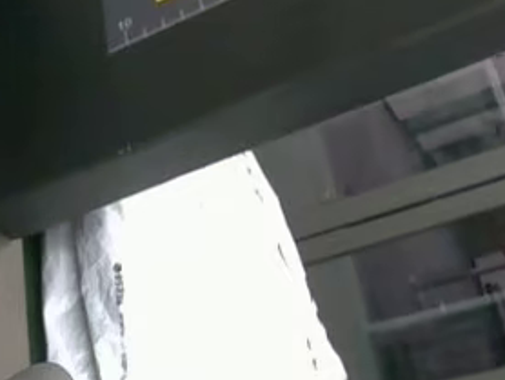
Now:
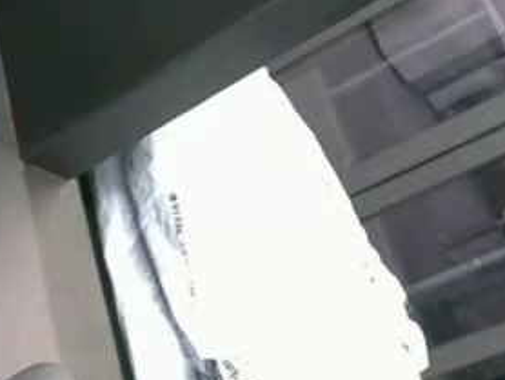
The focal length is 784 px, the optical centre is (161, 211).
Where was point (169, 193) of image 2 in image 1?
[114, 263]
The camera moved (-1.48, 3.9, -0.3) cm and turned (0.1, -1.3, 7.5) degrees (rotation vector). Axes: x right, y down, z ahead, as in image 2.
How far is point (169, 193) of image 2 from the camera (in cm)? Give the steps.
Match in image 1: (114, 263)
Lens distortion: small
With the camera's turn undone = (114, 263) rotated by (-0.1, 1.3, -7.5) degrees = (139, 269)
Parallax in y = 269 - 193 = 76 px
Pixels from centre = 269 - 211 = 58 px
Depth = (focal length · move down - pixels from centre · move ahead) / parallax = (784 · 3.9 - 58 · (-0.3)) / 76 = (3057.6 - (-17.4)) / 76 = 3075 / 76 = 40.5 cm
